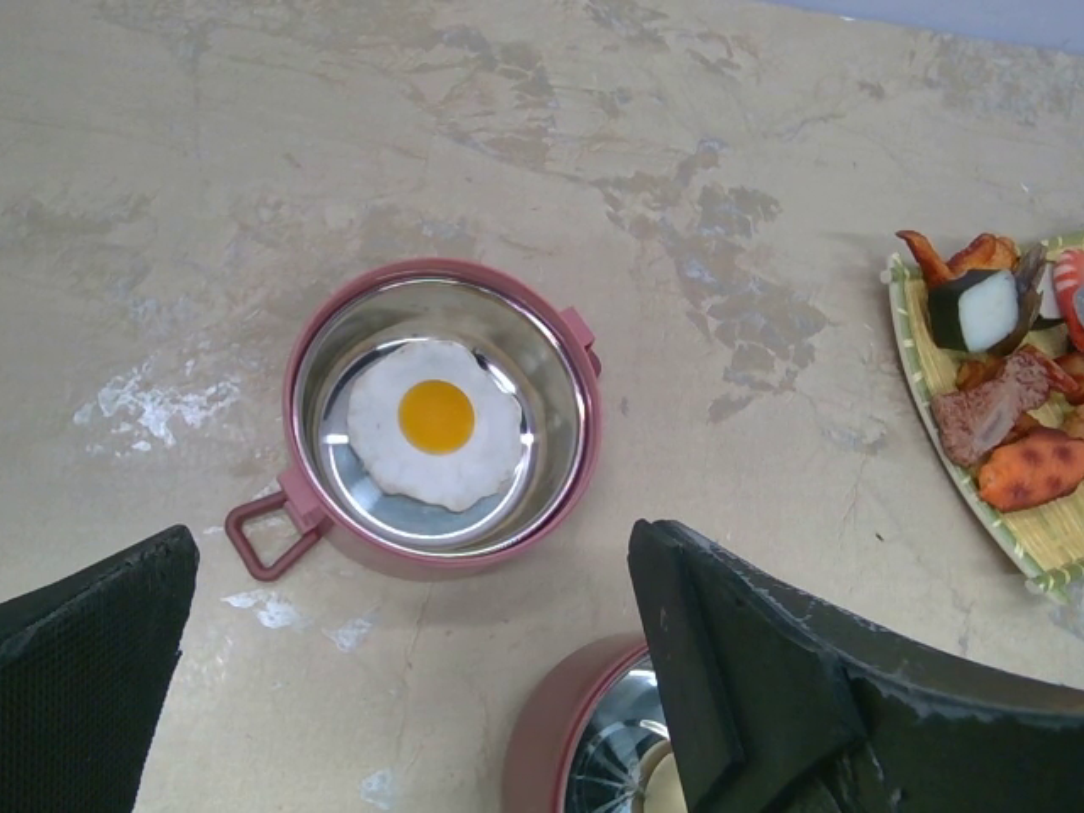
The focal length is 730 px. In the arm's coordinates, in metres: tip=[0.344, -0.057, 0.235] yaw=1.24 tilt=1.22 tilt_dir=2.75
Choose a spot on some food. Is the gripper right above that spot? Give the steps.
Food: pixel (1035, 470)
Where the gripper would land: (365, 628)
Error right in the picture ≈ 0.375 m
Error up in the picture ≈ 0.090 m
Picture right, in the arm's axes = (cos(yaw), sin(yaw)) = (cos(1.24), sin(1.24)) = (0.325, 0.946)
Picture up, in the arm's axes = (-sin(yaw), cos(yaw)) = (-0.946, 0.325)
Move = error right × picture right + error up × picture up = 0.375 × (0.325, 0.946) + 0.090 × (-0.946, 0.325) = (0.037, 0.384) m
Target = tip + move = (0.344, -0.057) + (0.037, 0.384) = (0.381, 0.327) m
Distance to move = √(0.037² + 0.384²) = 0.386 m
Lined up (within 0.02 m)? 0.386 ≥ 0.02, so no
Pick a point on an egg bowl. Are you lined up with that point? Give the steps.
Egg bowl: pixel (420, 300)
Where the gripper would land: (365, 628)
Error right in the picture ≈ 0.017 m
Error up in the picture ≈ 0.151 m
Picture right, in the arm's axes = (cos(yaw), sin(yaw)) = (cos(1.24), sin(1.24)) = (0.325, 0.946)
Picture up, in the arm's axes = (-sin(yaw), cos(yaw)) = (-0.946, 0.325)
Move = error right × picture right + error up × picture up = 0.017 × (0.325, 0.946) + 0.151 × (-0.946, 0.325) = (-0.137, 0.065) m
Target = tip + move = (0.344, -0.057) + (-0.137, 0.065) = (0.207, 0.008) m
Distance to move = √((-0.137)² + 0.065²) = 0.152 m
Lined up (within 0.02 m)? 0.152 ≥ 0.02, so no
